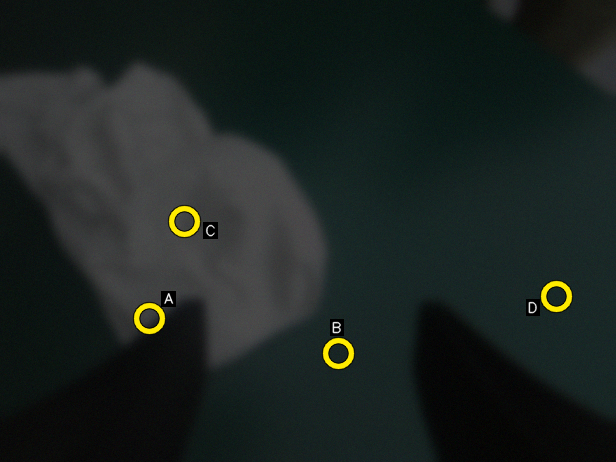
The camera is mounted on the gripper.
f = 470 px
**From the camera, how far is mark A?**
Approximately 37.2 cm.

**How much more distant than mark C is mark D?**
Approximately 9.0 cm.

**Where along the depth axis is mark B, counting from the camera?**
Approximately 42.2 cm.

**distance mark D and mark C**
Approximately 37.5 cm.

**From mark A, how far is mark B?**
Approximately 16.4 cm.

